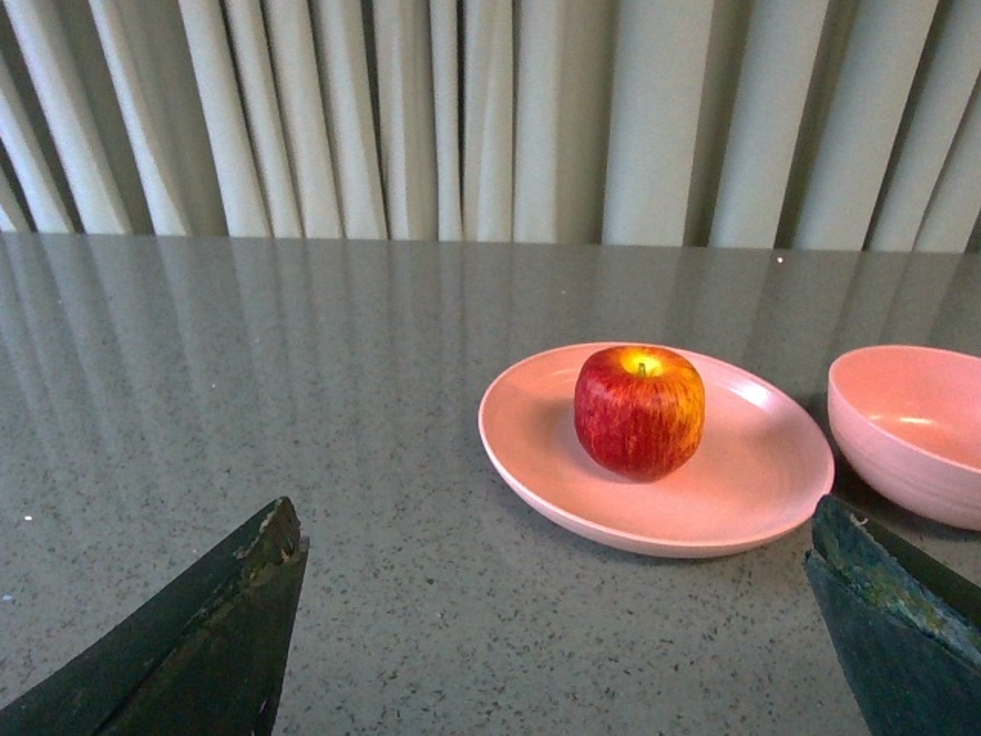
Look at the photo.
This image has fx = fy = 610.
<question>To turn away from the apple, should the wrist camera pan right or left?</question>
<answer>left</answer>
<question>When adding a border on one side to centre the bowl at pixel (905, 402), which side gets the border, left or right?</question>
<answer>right</answer>
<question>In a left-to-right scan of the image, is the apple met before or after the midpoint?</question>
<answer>after</answer>
